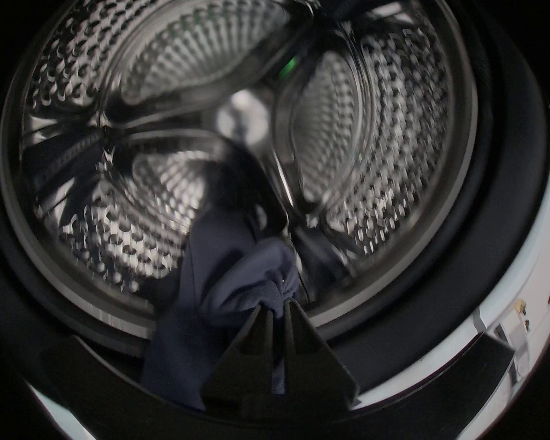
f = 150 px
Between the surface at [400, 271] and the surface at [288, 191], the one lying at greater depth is the surface at [288, 191].
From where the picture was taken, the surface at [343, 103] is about 9.4 inches away.
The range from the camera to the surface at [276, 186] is 10.8 inches.
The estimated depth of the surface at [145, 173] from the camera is 8.0 inches.
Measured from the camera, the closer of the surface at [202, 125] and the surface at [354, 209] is the surface at [202, 125].
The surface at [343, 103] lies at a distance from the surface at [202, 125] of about 10.7 inches.
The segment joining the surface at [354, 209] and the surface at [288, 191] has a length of 5.6 inches.
